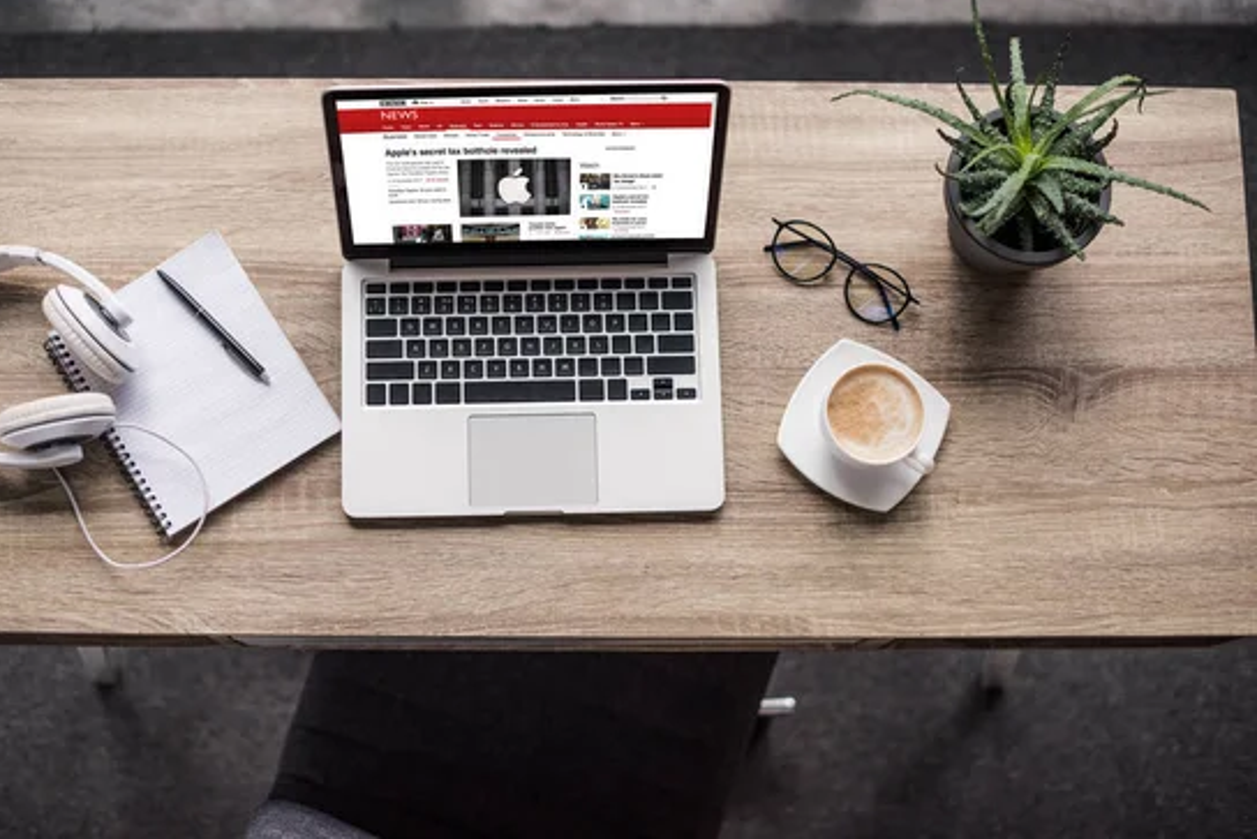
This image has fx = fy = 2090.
Q1. How far is the white saucer located at (821, 451) from where the picture was taken, in feet?
A1. Around 5.6ft

Q2. the depth at the spiral notebook located at (204, 389), in feet?
A2. Around 5.6ft

Q3. Let me know the depth of the laptop keyboard located at (530, 340). [feet]
A3. Around 5.6ft

Q4. what is distance of the white headphones located at (51, 412) to the camera
[feet]
A4. Around 5.4ft

